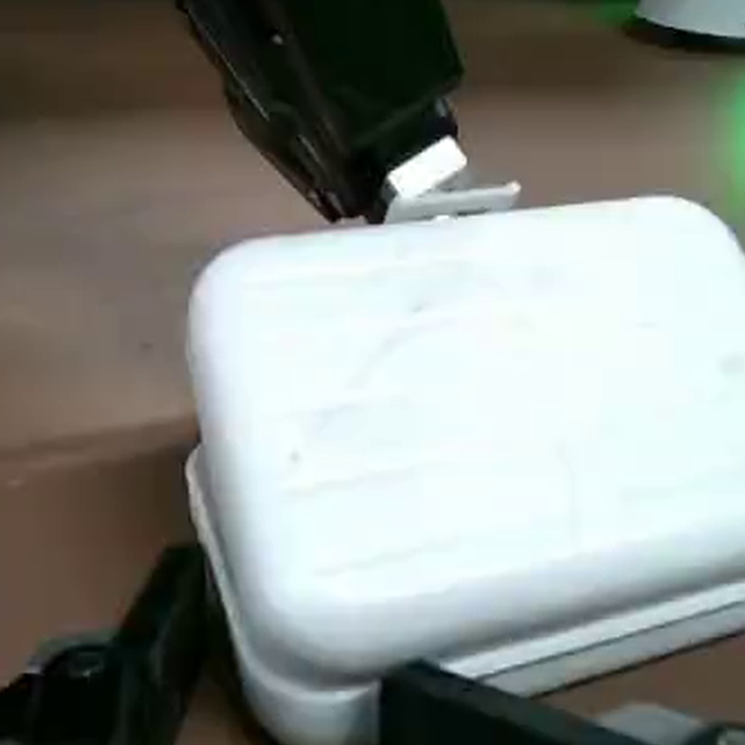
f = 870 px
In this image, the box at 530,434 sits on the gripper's right.
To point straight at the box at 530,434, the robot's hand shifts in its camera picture up.
